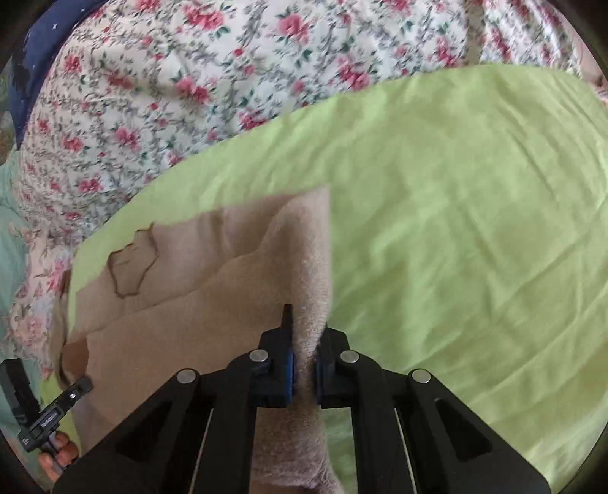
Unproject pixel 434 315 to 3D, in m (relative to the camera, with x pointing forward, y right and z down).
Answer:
(0.109, 0.073, 0.035)

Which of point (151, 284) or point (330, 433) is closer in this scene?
point (330, 433)

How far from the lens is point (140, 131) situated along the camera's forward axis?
25.4 cm

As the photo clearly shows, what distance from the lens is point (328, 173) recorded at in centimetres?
18.5

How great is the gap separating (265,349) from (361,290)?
74 millimetres

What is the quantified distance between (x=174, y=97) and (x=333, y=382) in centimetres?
33.7

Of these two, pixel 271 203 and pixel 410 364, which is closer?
pixel 410 364

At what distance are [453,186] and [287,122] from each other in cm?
20.4

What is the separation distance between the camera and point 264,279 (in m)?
0.149

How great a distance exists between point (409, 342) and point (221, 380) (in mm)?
96

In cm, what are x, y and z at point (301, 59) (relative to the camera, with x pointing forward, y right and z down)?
(21.6, 0.1, -23.3)

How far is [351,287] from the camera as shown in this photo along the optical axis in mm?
141

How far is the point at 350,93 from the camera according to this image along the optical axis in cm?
23.8

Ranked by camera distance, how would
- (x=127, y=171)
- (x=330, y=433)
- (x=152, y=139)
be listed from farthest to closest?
(x=127, y=171)
(x=152, y=139)
(x=330, y=433)

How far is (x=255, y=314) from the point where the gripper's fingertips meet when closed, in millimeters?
34

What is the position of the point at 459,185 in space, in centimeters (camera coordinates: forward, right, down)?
(13.0, 10.9, -4.5)

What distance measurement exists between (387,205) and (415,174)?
34mm

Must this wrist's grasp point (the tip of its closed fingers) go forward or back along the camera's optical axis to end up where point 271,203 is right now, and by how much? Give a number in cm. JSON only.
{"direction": "forward", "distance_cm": 5.1}

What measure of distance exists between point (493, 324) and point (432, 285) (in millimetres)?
45

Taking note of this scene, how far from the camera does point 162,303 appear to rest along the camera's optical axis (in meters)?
0.196

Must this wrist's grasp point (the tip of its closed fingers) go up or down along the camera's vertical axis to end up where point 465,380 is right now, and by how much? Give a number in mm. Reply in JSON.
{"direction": "down", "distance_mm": 30}

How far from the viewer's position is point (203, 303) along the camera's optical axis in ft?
0.567

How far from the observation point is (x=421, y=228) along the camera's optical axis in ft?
0.434

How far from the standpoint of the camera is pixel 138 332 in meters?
0.186

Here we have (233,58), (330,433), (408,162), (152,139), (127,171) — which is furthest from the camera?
(127,171)

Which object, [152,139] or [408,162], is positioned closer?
[408,162]

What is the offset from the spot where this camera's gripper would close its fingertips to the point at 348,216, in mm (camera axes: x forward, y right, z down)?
(31, 32, -61)
